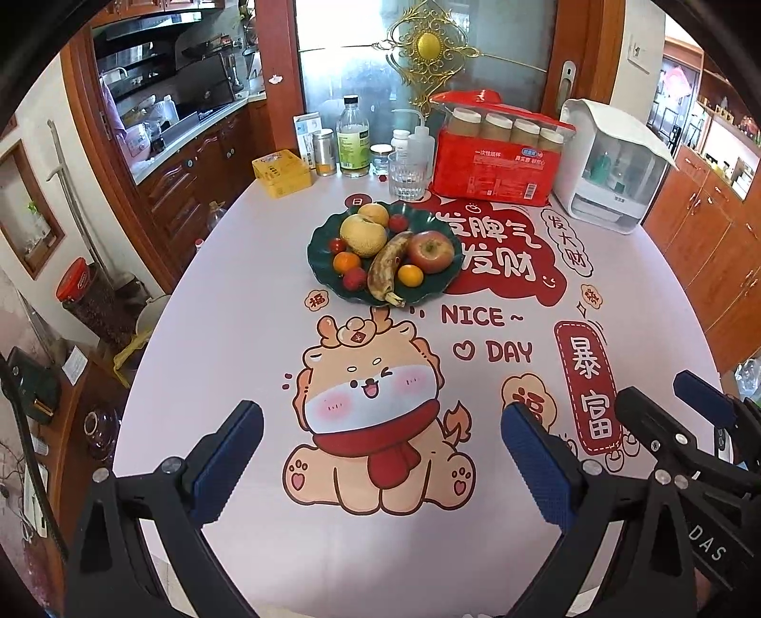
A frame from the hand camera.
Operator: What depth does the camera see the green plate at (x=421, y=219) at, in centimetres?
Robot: 49.5cm.
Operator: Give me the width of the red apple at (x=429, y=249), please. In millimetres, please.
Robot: I'd put it at 67mm.
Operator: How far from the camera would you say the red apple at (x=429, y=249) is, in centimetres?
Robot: Its depth is about 40.1cm.
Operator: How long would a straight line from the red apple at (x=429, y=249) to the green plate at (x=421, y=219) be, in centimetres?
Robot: Approximately 12.3cm.
